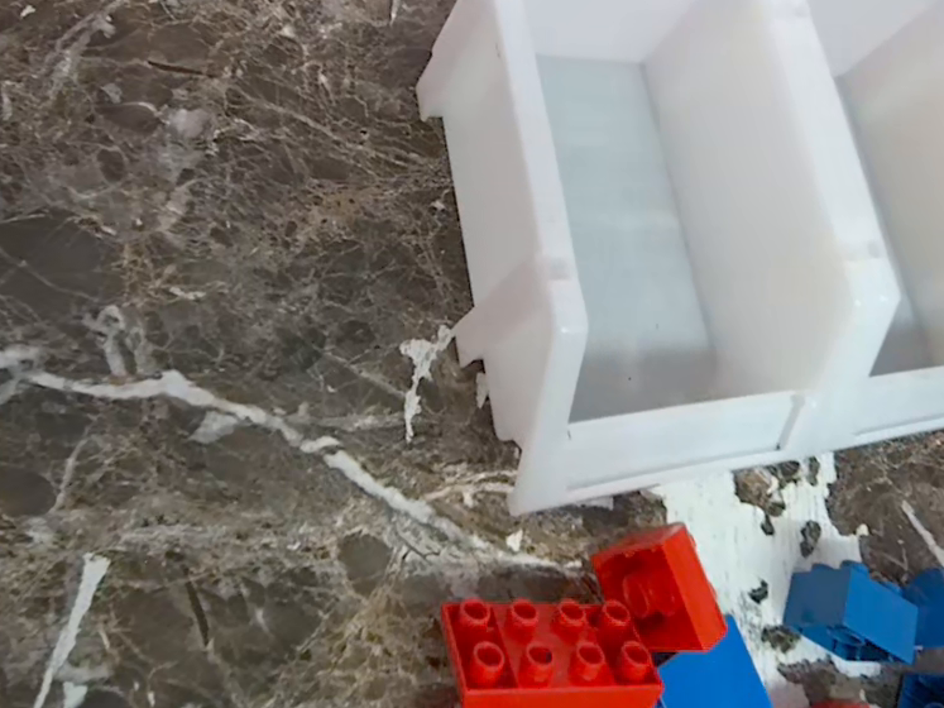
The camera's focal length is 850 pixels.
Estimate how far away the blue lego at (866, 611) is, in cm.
29.2
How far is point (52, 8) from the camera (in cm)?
28.0
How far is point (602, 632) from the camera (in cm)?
26.4
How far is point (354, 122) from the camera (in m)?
0.313
